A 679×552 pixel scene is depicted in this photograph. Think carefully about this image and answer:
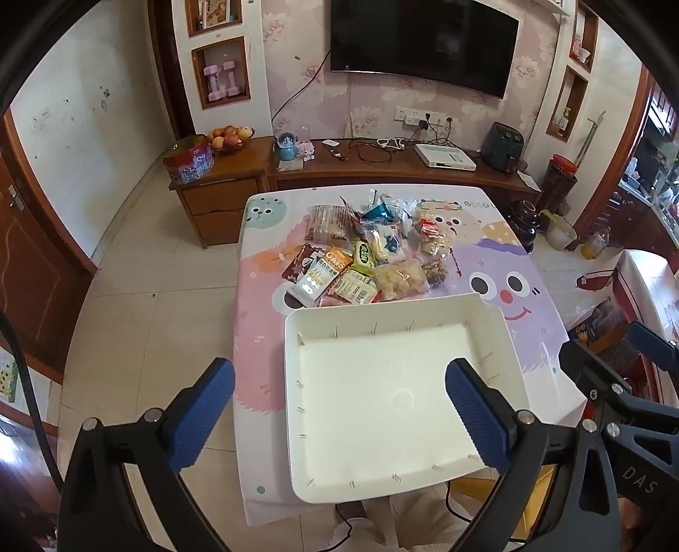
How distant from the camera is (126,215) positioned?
1659 millimetres

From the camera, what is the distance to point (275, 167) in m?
1.244

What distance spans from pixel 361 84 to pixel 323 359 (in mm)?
1469

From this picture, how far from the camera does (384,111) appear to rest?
1.286 meters

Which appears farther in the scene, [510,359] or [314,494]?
[510,359]

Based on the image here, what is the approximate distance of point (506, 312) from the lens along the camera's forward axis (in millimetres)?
434

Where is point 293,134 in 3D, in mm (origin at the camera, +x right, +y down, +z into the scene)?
(-237, -818, 1210)

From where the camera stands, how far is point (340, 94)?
1.185 meters

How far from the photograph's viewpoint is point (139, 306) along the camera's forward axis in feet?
3.868

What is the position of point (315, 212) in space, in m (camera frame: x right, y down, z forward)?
(-0.046, -0.151, 0.512)

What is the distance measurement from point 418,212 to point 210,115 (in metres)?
1.297

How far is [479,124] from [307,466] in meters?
1.963

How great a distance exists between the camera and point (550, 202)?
1.369m

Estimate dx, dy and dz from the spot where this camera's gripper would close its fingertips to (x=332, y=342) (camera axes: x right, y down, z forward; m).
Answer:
(-0.009, 0.050, 0.272)

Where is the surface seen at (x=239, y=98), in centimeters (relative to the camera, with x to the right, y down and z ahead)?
(-52.5, -101.3, 105.0)

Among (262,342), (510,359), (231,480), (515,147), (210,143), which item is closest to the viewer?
(510,359)

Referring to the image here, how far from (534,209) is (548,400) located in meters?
1.349

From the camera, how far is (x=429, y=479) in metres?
0.239

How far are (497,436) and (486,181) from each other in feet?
5.259

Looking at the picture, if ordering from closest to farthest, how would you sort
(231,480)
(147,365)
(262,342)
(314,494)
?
(314,494), (262,342), (231,480), (147,365)

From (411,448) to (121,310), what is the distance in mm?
1636

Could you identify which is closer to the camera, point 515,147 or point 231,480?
point 231,480

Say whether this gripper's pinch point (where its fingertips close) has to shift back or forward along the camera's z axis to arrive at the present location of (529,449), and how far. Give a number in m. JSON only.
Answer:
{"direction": "back", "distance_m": 0.081}

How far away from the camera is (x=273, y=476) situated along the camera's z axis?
0.288 m

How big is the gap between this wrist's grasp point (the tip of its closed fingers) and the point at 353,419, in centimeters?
25.7

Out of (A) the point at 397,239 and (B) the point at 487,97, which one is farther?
(B) the point at 487,97

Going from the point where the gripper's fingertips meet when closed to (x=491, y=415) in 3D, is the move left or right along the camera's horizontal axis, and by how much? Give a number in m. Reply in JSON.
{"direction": "right", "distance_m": 0.052}
